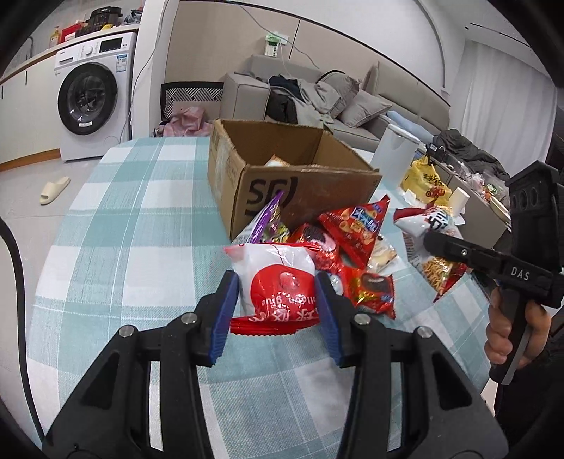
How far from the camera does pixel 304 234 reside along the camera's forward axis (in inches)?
13.49

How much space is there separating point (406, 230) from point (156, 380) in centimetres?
29.1

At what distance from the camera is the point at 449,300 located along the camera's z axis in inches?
13.58

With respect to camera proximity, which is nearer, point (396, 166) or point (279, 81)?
point (396, 166)

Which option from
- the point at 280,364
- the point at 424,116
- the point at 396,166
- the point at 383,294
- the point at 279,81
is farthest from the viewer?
the point at 424,116

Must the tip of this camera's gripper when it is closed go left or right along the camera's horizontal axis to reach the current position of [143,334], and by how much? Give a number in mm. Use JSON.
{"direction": "left", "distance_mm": 53}

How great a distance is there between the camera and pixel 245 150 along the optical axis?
459 mm

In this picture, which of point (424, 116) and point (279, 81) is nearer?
point (279, 81)

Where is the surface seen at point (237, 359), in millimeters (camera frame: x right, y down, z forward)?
(-45, 158, 211)

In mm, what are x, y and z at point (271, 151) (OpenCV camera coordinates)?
(-11, -161, 483)

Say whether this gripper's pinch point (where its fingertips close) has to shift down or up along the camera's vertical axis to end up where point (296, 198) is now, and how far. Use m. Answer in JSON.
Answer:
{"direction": "up", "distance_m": 0.069}

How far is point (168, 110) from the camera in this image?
2.02 meters

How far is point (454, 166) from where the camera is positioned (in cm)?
134.2

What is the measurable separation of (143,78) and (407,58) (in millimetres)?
3550

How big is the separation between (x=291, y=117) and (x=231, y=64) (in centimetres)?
115.0

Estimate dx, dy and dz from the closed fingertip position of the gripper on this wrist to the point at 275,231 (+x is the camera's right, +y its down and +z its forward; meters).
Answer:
(-0.001, -0.021, 0.162)

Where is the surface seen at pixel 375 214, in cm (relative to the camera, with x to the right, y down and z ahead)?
(17.3, -1.2, 34.9)

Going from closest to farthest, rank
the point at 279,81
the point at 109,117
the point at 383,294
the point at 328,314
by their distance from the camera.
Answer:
1. the point at 328,314
2. the point at 383,294
3. the point at 109,117
4. the point at 279,81

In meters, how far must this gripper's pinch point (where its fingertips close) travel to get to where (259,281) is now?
0.01

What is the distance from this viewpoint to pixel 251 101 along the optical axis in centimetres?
141.5

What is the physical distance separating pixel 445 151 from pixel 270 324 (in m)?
2.06

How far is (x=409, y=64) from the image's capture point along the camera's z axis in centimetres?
224.2

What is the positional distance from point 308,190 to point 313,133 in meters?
0.24

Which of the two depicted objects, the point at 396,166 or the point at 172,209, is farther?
the point at 396,166

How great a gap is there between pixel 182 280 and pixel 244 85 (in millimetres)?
1492

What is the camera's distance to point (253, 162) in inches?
19.19

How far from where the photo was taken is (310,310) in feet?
0.37
